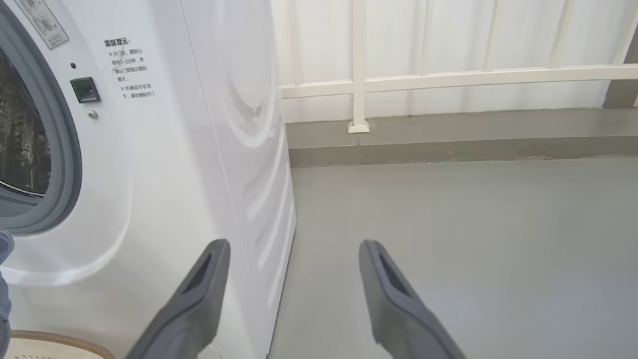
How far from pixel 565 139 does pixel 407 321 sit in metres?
1.150

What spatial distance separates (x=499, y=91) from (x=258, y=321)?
43.43 inches

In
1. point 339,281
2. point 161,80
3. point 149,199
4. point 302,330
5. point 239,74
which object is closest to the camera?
point 161,80

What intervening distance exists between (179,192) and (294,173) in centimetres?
78.8

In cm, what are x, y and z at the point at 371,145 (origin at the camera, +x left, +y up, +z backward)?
(-16.2, 10.6, -107.8)

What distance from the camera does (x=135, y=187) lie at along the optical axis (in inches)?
12.01

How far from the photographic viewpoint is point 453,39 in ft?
3.380

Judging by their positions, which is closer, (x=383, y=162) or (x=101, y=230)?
(x=101, y=230)

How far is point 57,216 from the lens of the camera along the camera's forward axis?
1.157ft

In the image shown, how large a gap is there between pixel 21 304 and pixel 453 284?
71.5cm

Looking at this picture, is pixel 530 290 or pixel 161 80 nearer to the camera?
pixel 161 80

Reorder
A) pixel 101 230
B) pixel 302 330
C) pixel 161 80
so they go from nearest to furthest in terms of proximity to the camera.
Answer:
pixel 161 80 → pixel 101 230 → pixel 302 330

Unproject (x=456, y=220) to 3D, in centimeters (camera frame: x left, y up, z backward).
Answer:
(-32.0, -9.8, -81.5)

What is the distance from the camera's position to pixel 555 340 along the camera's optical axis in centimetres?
52.8

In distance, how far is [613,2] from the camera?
3.140 ft

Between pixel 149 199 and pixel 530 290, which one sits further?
pixel 530 290

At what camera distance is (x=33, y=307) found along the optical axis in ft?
1.390

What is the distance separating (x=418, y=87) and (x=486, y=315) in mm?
692

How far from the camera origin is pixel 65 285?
39.2 centimetres

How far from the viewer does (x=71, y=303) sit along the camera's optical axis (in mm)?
411

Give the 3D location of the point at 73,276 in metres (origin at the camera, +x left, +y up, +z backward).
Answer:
(0.318, -0.125, -0.389)

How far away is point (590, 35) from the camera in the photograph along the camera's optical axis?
100.1 cm

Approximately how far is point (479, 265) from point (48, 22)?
749 mm
